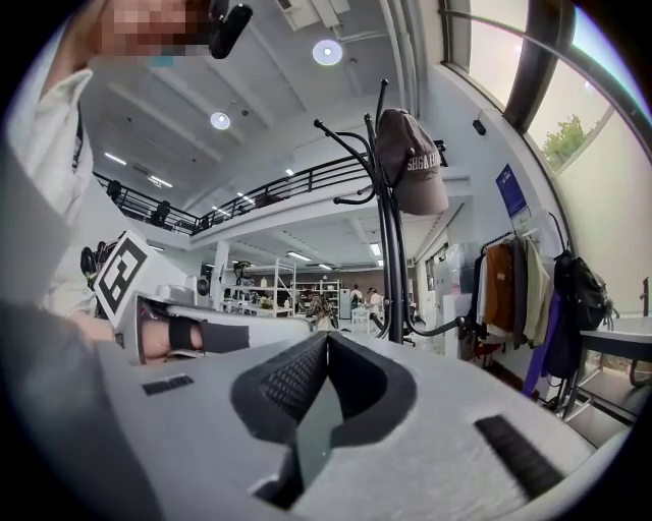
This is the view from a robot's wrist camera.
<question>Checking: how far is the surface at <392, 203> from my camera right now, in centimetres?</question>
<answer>35.3</answer>
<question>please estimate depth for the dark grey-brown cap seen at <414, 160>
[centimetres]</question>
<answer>25.7</answer>
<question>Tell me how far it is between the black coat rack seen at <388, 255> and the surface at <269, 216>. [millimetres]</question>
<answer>3083</answer>
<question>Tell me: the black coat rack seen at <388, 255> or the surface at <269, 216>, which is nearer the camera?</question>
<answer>black coat rack seen at <388, 255></answer>
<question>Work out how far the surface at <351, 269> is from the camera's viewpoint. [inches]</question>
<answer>225.0</answer>
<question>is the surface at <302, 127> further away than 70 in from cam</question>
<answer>Yes.</answer>
